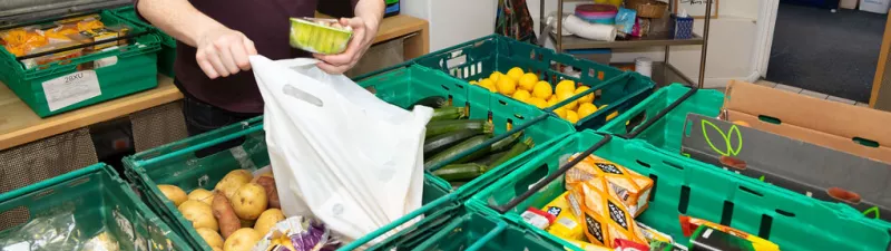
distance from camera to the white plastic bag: 1.56 m
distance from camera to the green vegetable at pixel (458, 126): 1.95 m
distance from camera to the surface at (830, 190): 1.60 m
